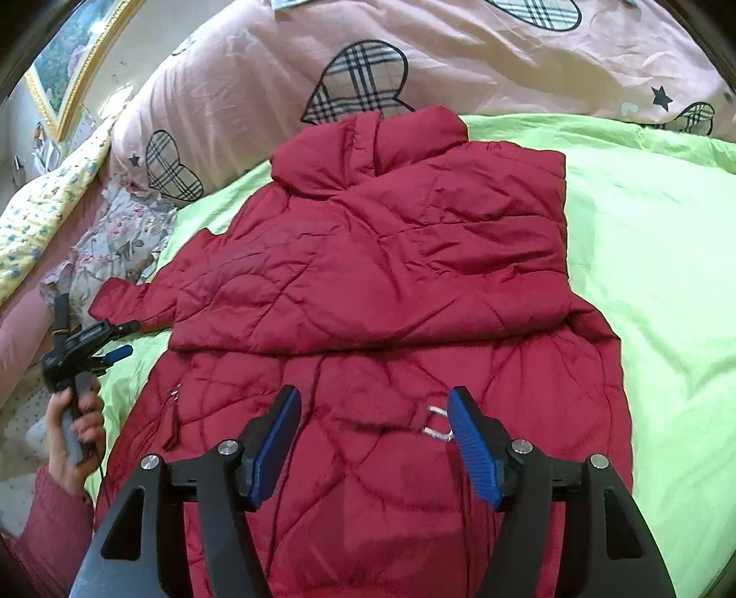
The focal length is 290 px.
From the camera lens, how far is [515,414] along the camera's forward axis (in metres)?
0.132

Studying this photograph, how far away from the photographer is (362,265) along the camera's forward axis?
222 mm

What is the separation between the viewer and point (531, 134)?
0.303m

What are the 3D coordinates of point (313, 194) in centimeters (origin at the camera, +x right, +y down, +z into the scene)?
(-7.1, -13.7, 35.4)

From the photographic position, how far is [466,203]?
0.205 meters

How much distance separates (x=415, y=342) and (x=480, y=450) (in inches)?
4.58

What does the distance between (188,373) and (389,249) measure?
25.0cm

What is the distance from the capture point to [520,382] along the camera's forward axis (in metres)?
0.143

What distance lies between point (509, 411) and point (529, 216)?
14.0 cm

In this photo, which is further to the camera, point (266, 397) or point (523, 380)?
point (266, 397)

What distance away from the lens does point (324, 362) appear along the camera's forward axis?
21.6 cm

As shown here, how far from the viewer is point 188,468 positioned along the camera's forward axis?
63mm

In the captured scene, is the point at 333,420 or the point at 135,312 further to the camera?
the point at 135,312

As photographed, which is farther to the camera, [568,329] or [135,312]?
[135,312]

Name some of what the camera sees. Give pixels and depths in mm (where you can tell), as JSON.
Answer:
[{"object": "floral cloth", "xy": [118, 238]}, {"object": "small metal buckle", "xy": [436, 423], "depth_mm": 150}, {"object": "reddish-pink sleeve", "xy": [43, 523]}, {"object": "pink quilt", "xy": [254, 74]}, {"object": "lime-green sheet", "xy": [646, 256]}]

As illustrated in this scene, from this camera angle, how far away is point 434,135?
0.293 m

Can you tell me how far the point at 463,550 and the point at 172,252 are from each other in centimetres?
67.7

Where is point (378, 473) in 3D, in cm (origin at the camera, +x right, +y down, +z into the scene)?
(0.6, 10.0, 14.4)
